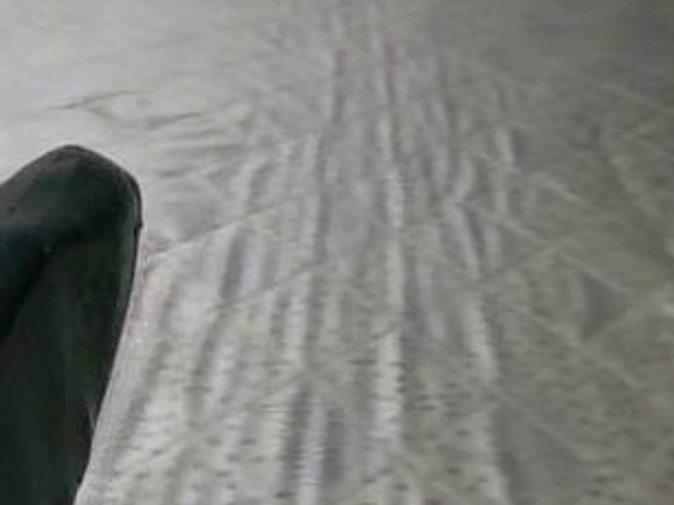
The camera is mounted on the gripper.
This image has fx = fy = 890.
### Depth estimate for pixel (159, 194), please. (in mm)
approximately 849 mm

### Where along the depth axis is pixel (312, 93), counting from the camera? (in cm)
approximately 104.8 cm

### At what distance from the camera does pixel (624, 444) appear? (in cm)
approximately 64.5 cm

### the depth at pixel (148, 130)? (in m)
approximately 0.949 m

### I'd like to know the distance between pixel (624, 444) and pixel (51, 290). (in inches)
approximately 24.7 in

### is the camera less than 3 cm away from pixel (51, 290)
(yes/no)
no

